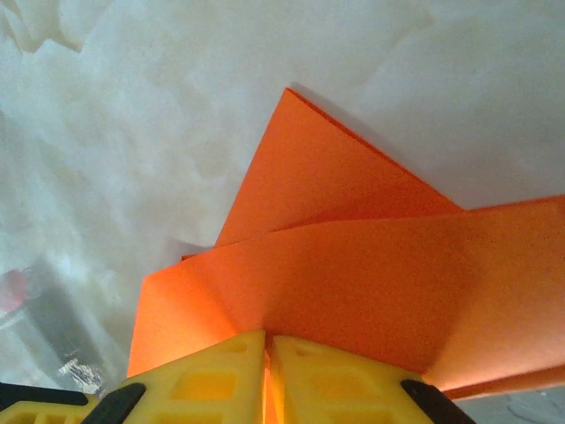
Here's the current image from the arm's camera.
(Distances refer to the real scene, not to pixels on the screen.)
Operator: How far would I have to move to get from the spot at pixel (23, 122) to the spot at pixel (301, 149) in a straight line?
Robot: About 12.0 centimetres.
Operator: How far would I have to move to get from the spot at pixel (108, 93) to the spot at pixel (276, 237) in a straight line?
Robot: About 6.5 centimetres.
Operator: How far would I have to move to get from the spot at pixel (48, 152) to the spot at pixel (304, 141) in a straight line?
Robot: About 10.6 centimetres.
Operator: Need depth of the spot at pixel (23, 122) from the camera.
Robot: About 12.9 centimetres.
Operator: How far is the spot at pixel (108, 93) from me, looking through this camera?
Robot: About 9.7 centimetres.
